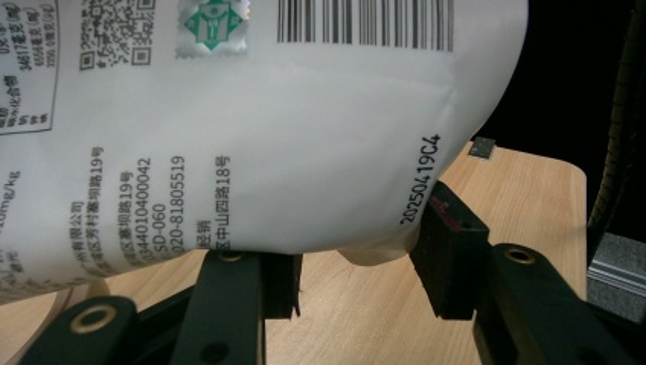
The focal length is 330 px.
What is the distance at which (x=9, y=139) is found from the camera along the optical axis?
2.50 inches

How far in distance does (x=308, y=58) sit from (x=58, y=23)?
0.05 meters

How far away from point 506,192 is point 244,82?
0.943 ft

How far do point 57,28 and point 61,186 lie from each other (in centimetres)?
3.1

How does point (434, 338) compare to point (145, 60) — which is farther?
point (434, 338)

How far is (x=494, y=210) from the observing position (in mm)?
270

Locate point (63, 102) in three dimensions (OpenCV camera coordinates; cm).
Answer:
(-5.1, -1.6, 6.4)

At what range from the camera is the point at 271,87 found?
61 mm

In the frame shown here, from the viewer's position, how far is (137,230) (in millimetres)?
62

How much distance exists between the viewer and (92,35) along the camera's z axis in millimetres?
63

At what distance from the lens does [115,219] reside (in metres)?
0.06

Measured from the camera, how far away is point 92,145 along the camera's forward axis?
62 mm

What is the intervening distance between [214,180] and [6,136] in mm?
42

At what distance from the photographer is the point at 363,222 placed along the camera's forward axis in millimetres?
69

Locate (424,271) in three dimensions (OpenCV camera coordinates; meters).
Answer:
(0.026, 0.023, 0.084)

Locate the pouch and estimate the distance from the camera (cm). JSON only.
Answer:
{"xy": [252, 152], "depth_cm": 6.1}

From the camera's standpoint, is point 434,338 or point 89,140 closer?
point 89,140

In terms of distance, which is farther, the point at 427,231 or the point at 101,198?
the point at 427,231
